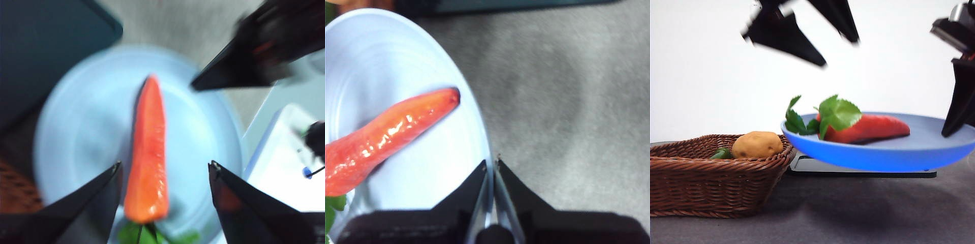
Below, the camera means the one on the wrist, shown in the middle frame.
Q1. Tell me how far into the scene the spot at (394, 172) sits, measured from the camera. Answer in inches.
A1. About 7.1 in.

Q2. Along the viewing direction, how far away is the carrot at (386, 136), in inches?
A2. That's 6.1 in.

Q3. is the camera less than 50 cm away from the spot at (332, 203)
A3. Yes.

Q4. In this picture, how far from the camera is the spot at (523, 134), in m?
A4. That's 0.214 m.

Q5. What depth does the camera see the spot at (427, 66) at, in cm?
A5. Somewhere near 15.4 cm.

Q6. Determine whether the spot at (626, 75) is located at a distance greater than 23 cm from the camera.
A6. No.

